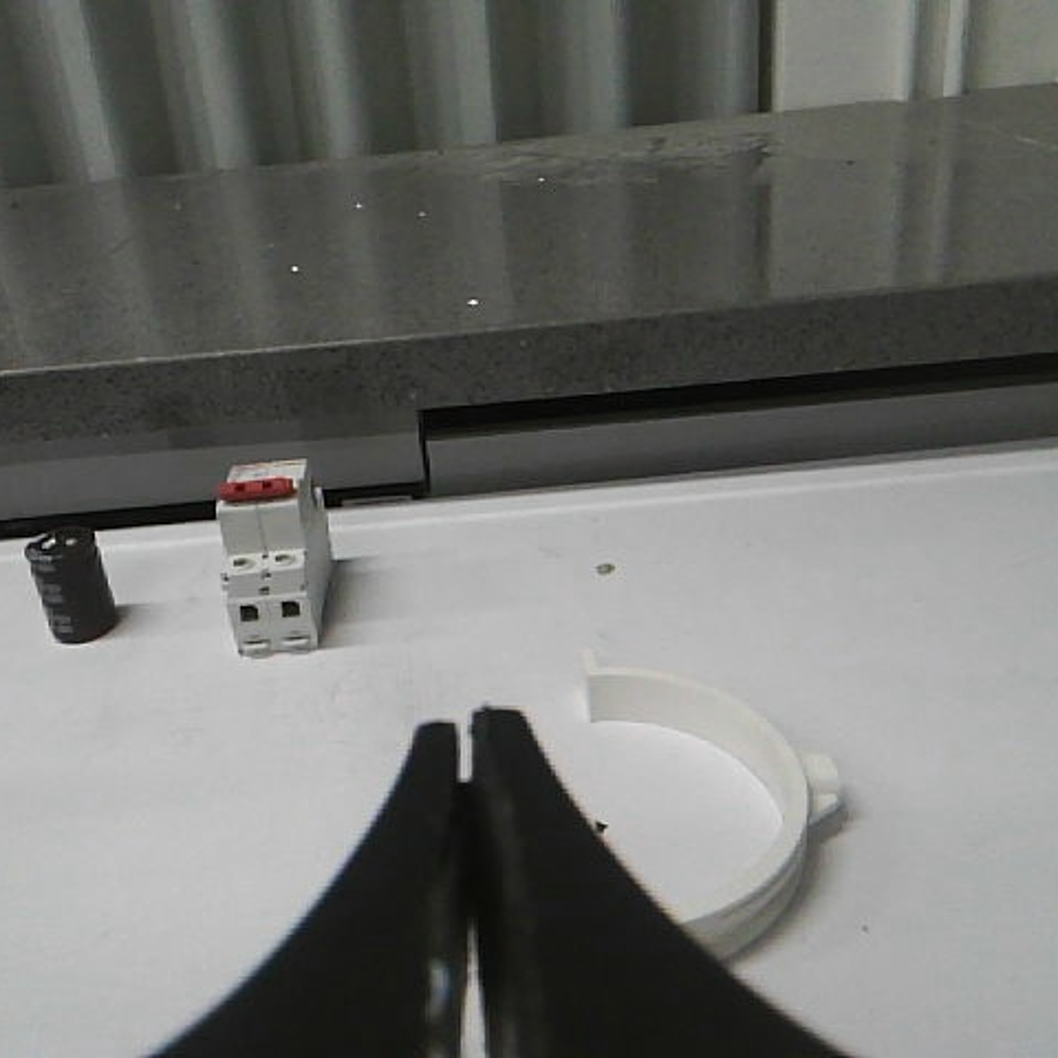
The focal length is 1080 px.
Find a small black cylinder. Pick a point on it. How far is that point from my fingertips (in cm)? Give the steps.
Where the fingertips would meet: pixel (488, 801), depth ≈ 11.7 cm
Small black cylinder: pixel (67, 571), depth ≈ 47.8 cm
Forward = object depth - fingertip depth = 47.8 - 11.7 = 36.1 cm
Right of the fingertips ≈ -17.5 cm
Down from the fingertips ≈ -0.2 cm
Distance = sqrt(forward^2 + right^2 + down^2) = sqrt(36.1^2 + (-17.5)^2 + (-0.2)^2) = 40.1 cm
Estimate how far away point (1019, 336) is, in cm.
53.1
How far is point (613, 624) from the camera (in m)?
0.46
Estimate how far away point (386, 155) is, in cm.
100.5
